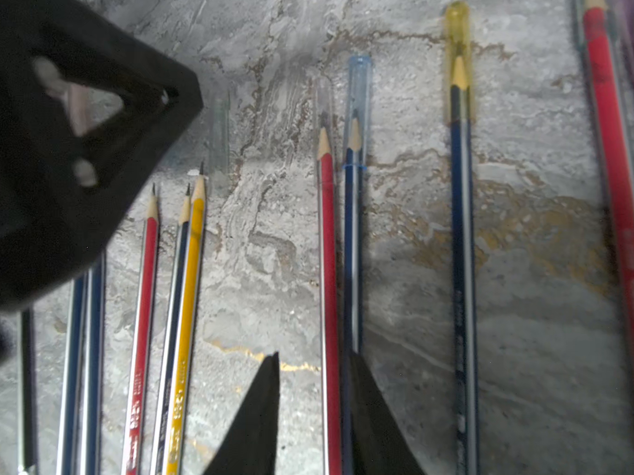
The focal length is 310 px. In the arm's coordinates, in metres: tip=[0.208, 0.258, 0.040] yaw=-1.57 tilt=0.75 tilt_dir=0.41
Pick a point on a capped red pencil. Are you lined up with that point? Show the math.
Capped red pencil: pixel (328, 264)
Spot straight below the gripper: (344, 353)
Error right in the picture ~ -0.006 m
Error up in the picture ~ 0.032 m
Picture right, in the arm's axes = (cos(yaw), sin(yaw)) = (cos(-1.57), sin(-1.57)) = (0.001, -1.000)
Picture up, in the arm's axes = (-sin(yaw), cos(yaw)) = (1.000, 0.001)
Move = error right * picture right + error up * picture up = -0.006 * (0.001, -1.000) + 0.032 * (1.000, 0.001) = (0.032, 0.006) m
New position = tip + move = (0.208, 0.258) + (0.032, 0.006) = (0.240, 0.264) m
Length of the move = sqrt(0.032**2 + 0.006**2) = 0.033 m
Lined up (within 0.02 m)? 0.033 >= 0.02, so no
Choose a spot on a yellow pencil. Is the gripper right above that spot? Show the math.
Yellow pencil: pixel (187, 302)
Spot straight below the gripper: (344, 353)
Error right in the picture ~ -0.078 m
Error up in the picture ~ 0.015 m
Picture right, in the arm's axes = (cos(yaw), sin(yaw)) = (cos(-1.57), sin(-1.57)) = (0.001, -1.000)
Picture up, in the arm's axes = (-sin(yaw), cos(yaw)) = (1.000, 0.001)
Move = error right * picture right + error up * picture up = -0.078 * (0.001, -1.000) + 0.015 * (1.000, 0.001) = (0.015, 0.078) m
New position = tip + move = (0.208, 0.258) + (0.015, 0.078) = (0.223, 0.336) m
Length of the move = sqrt(0.015**2 + 0.078**2) = 0.079 m
Lined up (within 0.02 m)? 0.079 >= 0.02, so no
